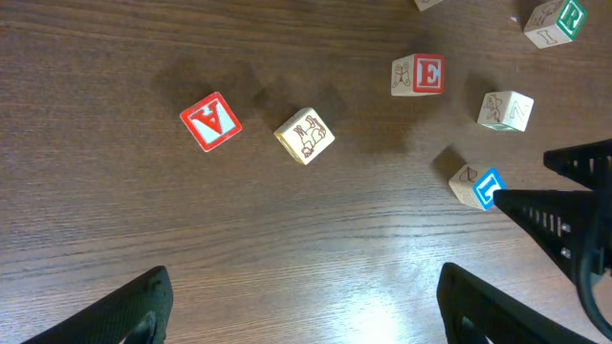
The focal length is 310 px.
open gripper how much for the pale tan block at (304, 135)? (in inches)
approx. 1.3 in
